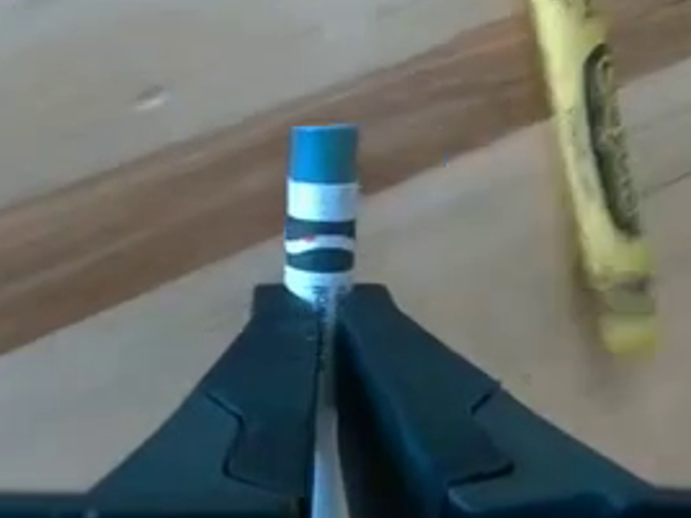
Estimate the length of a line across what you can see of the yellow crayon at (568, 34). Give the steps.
Physical size ~ 1.0 cm
Opposite edges: (534, 41), (605, 27)
Size in pixels = sqrt((605 - 534)**2 + (41 - 27)**2) = 72 px
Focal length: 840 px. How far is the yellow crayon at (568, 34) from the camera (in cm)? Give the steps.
Depth = focal length * physical size / size in pixels = 840 * 1.0 / 72 = 11.7 cm
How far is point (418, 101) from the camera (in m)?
0.124
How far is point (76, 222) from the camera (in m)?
0.112
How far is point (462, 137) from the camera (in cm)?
12.7
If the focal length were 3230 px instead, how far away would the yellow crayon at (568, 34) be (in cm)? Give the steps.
Depth = focal length * physical size / size in pixels = 3230 * 1.0 / 72 = 44.9 cm
